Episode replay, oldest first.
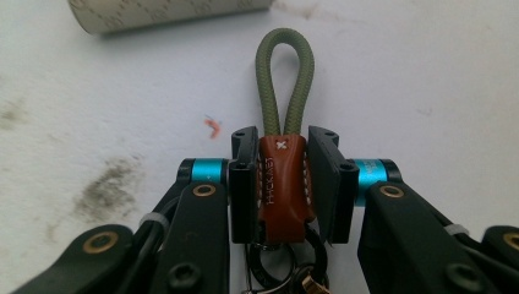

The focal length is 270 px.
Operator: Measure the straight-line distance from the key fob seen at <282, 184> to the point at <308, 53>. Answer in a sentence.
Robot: The vector from the key fob seen at <282, 184> to the point at <308, 53> has a length of 6.5 cm.
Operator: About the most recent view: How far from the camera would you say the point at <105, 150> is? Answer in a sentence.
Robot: Measured from the camera, the point at <105, 150> is 12.6 cm away.
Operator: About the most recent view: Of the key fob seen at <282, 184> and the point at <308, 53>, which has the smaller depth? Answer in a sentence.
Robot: Weighing the key fob seen at <282, 184> against the point at <308, 53> for camera distance, the nearer is the key fob seen at <282, 184>.
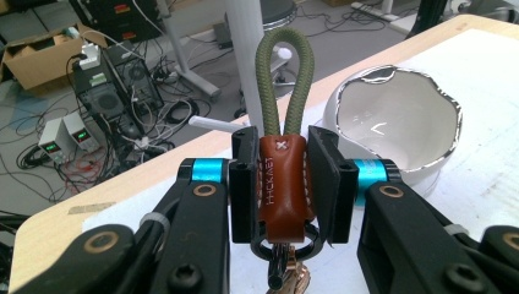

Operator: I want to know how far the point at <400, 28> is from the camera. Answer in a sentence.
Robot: The camera sees the point at <400, 28> at a depth of 181.9 cm.
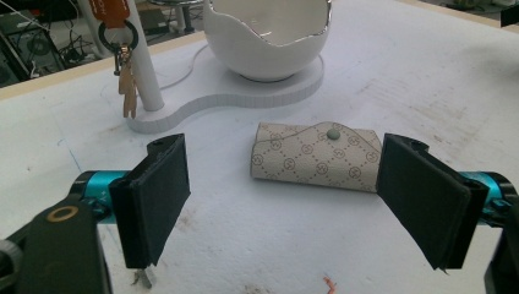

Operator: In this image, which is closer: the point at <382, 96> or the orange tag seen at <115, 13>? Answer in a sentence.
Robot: Between the point at <382, 96> and the orange tag seen at <115, 13>, the one closer to the camera is the orange tag seen at <115, 13>.
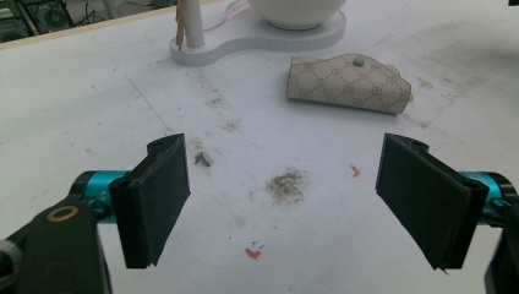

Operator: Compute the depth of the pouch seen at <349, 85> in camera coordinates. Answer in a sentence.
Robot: The range from the camera to the pouch seen at <349, 85> is 23.5 cm.
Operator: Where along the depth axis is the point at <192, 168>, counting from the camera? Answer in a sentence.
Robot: Along the camera's viewing axis, the point at <192, 168> is 19.8 cm out.
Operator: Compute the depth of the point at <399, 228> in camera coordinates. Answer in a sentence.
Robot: The point at <399, 228> appears at a camera distance of 17.1 cm.
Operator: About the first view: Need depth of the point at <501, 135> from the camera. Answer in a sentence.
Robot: The range from the camera to the point at <501, 135> is 12.4 cm.
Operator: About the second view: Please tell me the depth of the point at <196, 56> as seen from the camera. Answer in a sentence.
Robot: The estimated depth of the point at <196, 56> from the camera is 192.4 cm.
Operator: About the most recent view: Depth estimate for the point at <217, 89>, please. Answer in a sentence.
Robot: The camera sees the point at <217, 89> at a depth of 26.6 cm.
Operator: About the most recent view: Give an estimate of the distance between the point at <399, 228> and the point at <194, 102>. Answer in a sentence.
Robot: Measured point to point, the point at <399, 228> and the point at <194, 102> are 19.7 cm apart.
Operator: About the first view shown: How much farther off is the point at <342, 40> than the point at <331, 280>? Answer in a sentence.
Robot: Along the optical axis, the point at <342, 40> is offset behind the point at <331, 280> by 6.2 cm.
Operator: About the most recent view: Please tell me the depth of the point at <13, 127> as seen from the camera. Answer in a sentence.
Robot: Measured from the camera, the point at <13, 127> is 21.9 cm away.
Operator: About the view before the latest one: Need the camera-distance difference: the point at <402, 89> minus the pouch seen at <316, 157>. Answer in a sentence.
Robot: The distance from the camera to the point at <402, 89> exceeds that to the pouch seen at <316, 157> by 12.4 cm.
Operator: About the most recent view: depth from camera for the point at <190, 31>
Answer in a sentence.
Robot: The point at <190, 31> has a depth from the camera of 28.6 cm.
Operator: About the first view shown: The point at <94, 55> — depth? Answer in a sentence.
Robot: Measured from the camera, the point at <94, 55> is 15.4 cm away.
